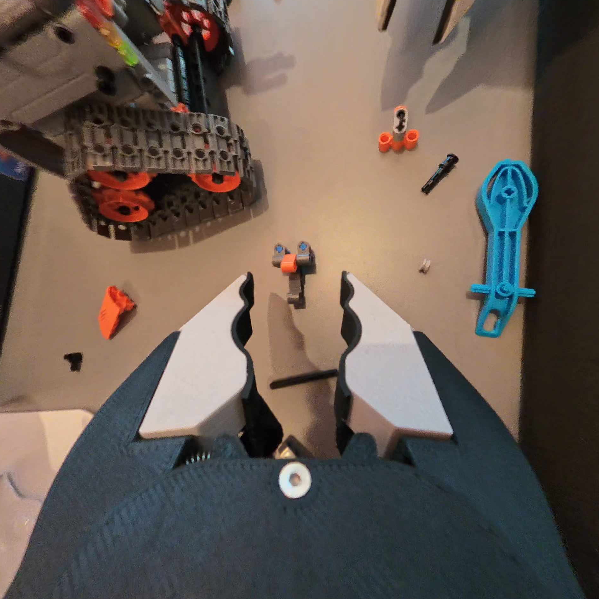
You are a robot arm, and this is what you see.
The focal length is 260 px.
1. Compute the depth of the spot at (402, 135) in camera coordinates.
15.6 cm.
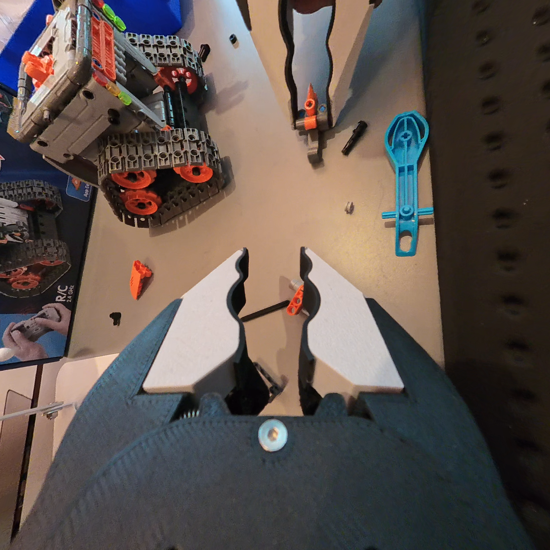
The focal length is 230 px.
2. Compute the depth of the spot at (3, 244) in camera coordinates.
26.3 cm.
